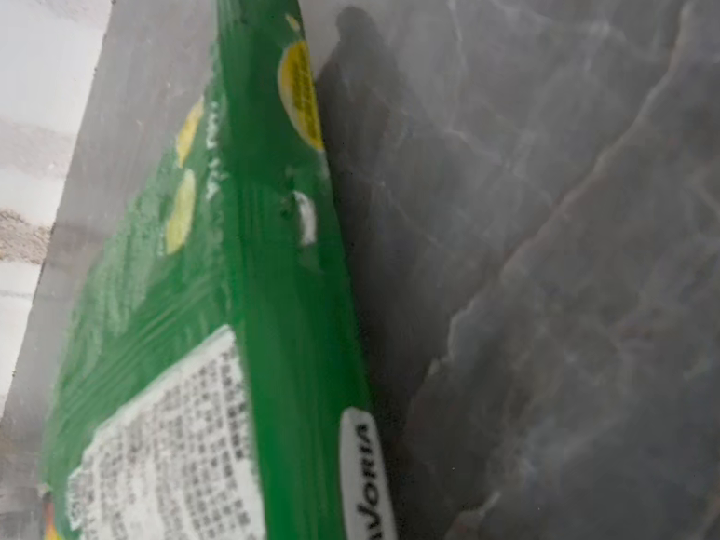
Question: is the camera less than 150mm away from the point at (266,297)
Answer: yep

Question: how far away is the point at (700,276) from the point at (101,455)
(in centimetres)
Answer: 11.0

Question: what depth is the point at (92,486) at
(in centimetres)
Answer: 12.6

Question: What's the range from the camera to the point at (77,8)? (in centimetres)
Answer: 35.0

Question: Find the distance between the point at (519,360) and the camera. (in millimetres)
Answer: 88

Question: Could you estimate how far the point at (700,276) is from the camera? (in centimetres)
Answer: 7.1

